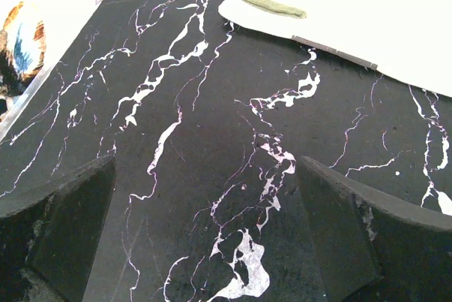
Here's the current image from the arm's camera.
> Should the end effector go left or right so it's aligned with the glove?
right
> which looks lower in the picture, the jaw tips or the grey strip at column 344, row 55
the jaw tips
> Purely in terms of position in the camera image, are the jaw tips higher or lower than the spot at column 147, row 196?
higher
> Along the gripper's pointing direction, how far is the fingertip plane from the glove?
about 16.8 cm
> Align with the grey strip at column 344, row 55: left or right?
right
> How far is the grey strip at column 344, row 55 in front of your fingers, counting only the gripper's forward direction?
about 12.4 cm
